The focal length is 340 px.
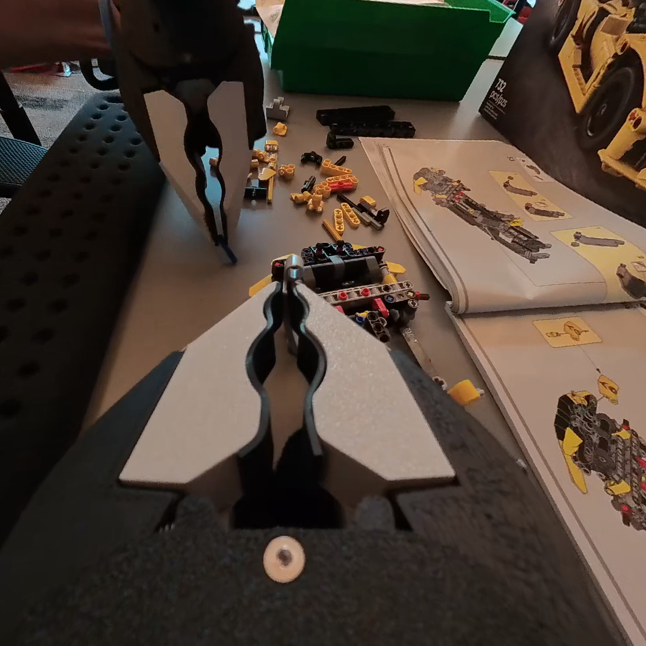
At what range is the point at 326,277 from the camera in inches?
9.53

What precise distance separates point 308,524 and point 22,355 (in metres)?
0.173

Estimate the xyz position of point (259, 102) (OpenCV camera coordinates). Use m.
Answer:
(-0.044, -0.145, 0.224)

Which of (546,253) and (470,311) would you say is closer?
(470,311)

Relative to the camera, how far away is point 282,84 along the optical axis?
453 mm

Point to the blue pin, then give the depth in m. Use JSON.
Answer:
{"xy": [228, 254], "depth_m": 0.255}

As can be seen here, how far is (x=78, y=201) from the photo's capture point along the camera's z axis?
24.3cm

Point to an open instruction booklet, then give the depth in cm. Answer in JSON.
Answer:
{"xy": [523, 222], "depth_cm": 34.1}

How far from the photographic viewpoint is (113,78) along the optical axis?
1090mm

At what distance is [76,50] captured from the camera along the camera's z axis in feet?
0.894

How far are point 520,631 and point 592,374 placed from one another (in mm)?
256

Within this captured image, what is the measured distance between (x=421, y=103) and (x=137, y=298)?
48.3 cm

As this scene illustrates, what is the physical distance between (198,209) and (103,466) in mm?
203

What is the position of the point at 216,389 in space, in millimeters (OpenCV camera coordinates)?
(-27, 16, 82)

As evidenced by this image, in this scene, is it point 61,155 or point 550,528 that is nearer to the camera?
point 550,528

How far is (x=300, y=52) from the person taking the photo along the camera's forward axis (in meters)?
0.421

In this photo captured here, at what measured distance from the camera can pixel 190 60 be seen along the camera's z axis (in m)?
0.206

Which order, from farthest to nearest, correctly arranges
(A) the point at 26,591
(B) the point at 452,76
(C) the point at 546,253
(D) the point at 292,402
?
(B) the point at 452,76 → (C) the point at 546,253 → (D) the point at 292,402 → (A) the point at 26,591

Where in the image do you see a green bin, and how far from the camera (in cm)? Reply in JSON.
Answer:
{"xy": [381, 49], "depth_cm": 44.0}

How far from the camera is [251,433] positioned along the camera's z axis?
0.235 ft
